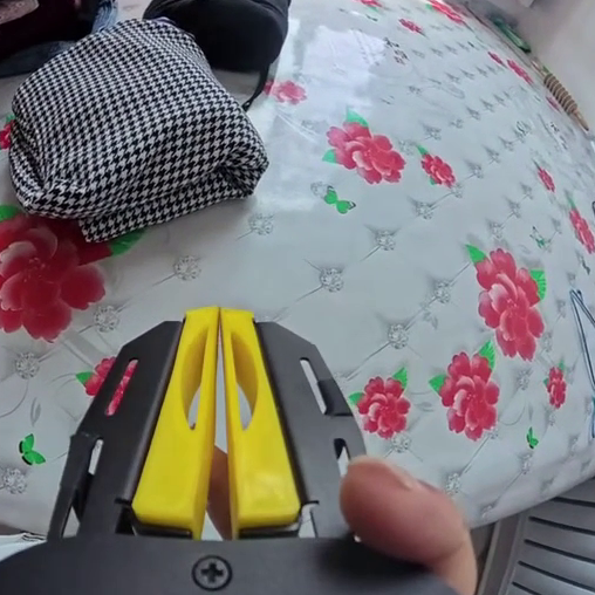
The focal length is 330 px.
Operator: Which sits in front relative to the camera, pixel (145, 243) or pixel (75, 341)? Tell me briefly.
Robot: Pixel (75, 341), it seems.
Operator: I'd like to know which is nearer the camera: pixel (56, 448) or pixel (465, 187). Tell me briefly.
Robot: Pixel (56, 448), it seems.
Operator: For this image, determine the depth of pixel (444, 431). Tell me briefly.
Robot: Depth: 42.9 cm.
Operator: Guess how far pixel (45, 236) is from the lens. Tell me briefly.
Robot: 33.4 cm or so.
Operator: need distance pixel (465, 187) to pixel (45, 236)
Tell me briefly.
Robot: Estimated: 72.5 cm.
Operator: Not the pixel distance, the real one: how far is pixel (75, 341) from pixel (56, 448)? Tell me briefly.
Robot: It's about 12.8 cm.
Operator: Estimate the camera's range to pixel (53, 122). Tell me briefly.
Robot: Depth: 29.0 cm.
